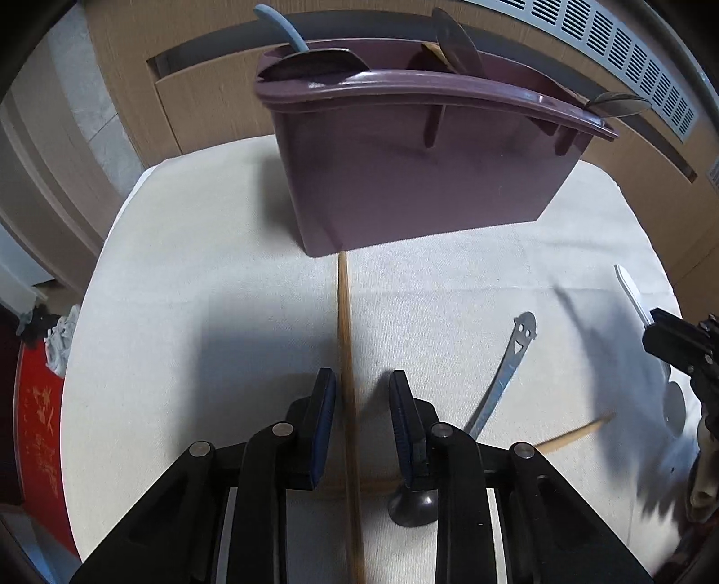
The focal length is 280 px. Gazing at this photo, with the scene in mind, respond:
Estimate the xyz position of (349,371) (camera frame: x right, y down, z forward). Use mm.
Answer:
(-5, 32, 127)

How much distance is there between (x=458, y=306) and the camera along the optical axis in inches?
5.65

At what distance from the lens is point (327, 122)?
0.080 m

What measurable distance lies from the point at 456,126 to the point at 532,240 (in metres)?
0.120

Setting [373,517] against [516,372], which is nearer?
[373,517]

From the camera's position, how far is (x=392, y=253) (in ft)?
0.518

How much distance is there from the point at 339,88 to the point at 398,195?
0.069 m

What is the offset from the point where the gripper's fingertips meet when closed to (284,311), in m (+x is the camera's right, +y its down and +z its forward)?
(-0.039, -0.031, 0.008)

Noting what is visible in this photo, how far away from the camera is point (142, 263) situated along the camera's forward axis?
0.148 meters

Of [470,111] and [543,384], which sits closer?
[470,111]

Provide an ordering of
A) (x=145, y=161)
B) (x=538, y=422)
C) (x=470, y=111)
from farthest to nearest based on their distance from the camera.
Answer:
(x=145, y=161), (x=538, y=422), (x=470, y=111)

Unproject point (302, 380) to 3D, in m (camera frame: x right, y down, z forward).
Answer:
(-0.027, 0.036, 0.124)

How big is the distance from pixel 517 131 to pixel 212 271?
0.180m

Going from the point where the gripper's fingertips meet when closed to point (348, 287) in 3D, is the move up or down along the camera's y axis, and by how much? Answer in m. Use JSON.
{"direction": "up", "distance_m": 0.043}

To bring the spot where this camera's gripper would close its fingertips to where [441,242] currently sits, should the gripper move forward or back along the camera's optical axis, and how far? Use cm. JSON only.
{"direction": "forward", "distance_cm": 3.2}

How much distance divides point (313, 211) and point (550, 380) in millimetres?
154

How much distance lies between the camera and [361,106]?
7.6 centimetres

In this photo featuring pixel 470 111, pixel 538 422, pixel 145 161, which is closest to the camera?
pixel 470 111

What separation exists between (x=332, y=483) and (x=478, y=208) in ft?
0.546

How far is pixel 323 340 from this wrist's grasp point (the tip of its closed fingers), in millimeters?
25

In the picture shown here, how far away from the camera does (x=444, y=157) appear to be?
4.20 inches

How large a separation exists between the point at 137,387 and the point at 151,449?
35mm

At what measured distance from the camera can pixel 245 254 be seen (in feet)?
0.506

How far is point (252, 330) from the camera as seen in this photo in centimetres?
13.3

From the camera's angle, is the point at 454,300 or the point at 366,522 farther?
the point at 454,300

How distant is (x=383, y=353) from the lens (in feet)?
0.428

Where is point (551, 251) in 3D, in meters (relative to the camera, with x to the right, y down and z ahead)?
(0.140, -0.038, 0.166)
